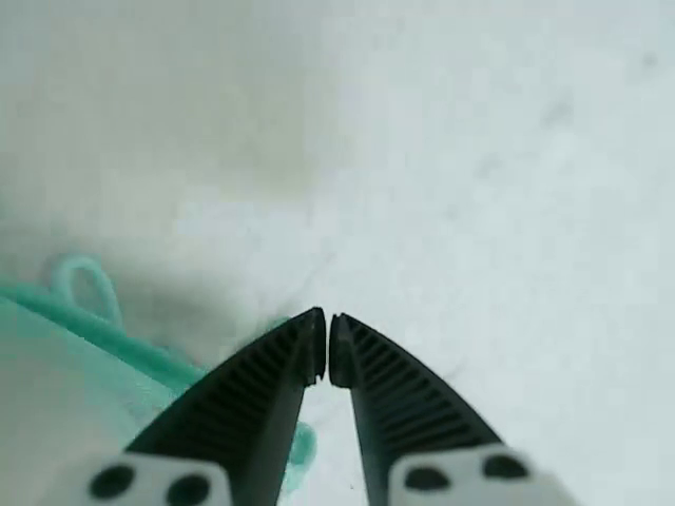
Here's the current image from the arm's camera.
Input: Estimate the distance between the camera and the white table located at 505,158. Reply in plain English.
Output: Roughly 17.7 centimetres from the viewpoint.
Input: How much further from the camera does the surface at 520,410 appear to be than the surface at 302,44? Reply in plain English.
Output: The surface at 520,410 is farther by 6.1 centimetres.
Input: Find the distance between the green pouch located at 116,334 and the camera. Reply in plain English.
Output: About 17.5 centimetres.
